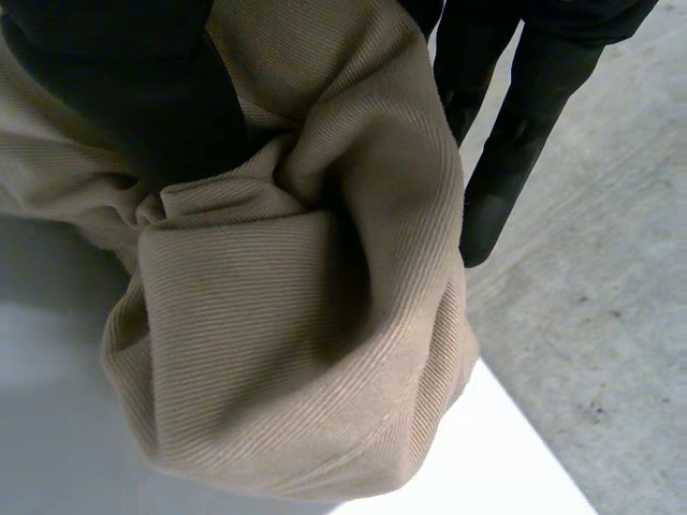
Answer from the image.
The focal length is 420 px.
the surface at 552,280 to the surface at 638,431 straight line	197 millimetres
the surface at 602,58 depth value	589 millimetres
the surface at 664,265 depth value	502 millimetres
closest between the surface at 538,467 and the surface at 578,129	the surface at 538,467
